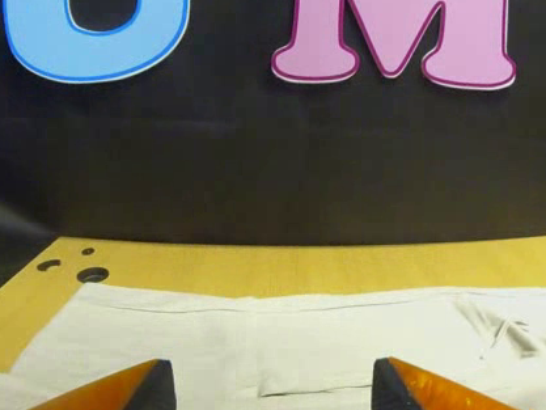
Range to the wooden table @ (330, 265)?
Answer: It's roughly 26.0 in from the lens.
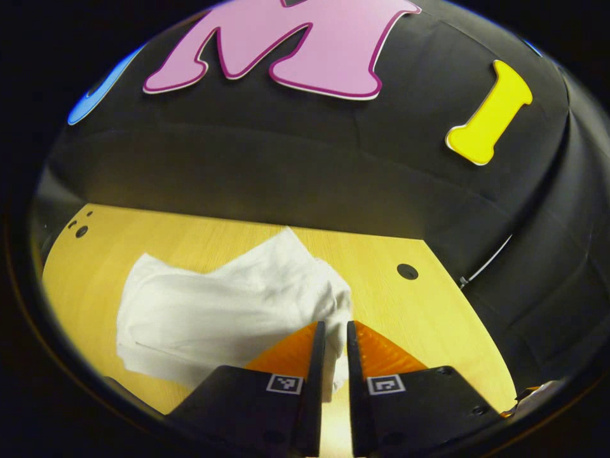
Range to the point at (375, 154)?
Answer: It's roughly 11.2 in from the lens.
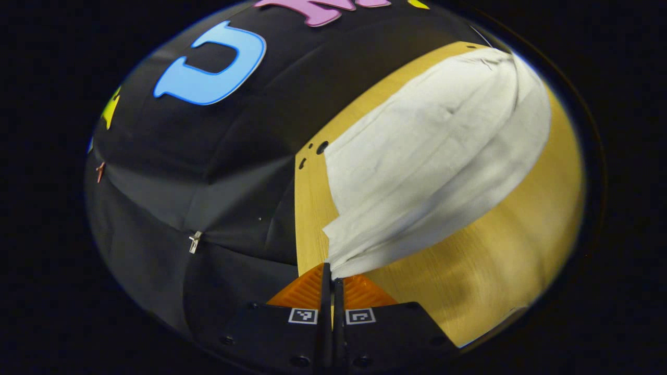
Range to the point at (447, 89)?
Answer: It's roughly 8.7 in from the lens.
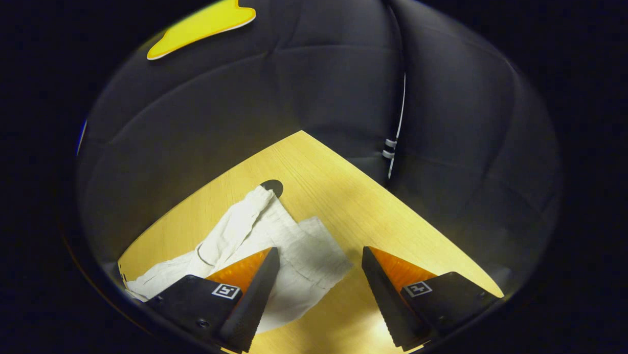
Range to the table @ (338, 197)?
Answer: It's roughly 8.8 in from the lens.
